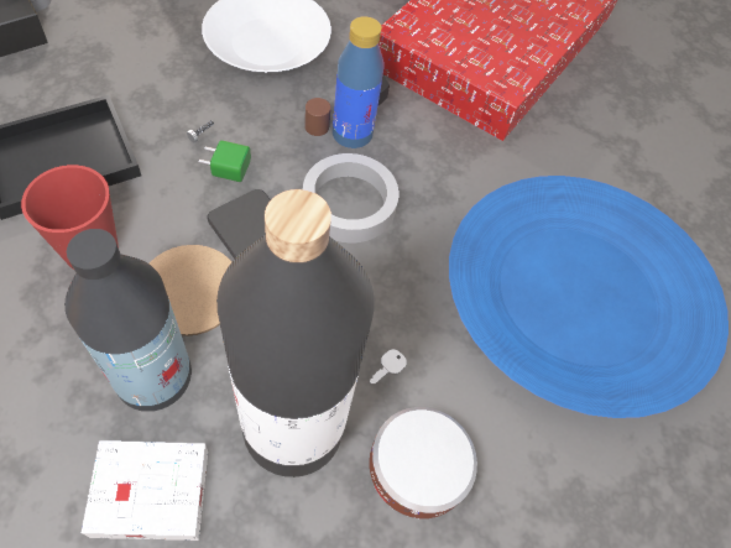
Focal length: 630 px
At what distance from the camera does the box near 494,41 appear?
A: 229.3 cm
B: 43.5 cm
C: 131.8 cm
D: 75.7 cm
D: 75.7 cm
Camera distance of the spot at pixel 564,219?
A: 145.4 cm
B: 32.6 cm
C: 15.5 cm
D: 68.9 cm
D: 68.9 cm
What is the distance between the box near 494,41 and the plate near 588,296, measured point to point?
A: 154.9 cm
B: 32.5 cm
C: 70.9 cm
B: 32.5 cm
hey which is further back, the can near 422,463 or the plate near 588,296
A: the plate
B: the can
A: the plate
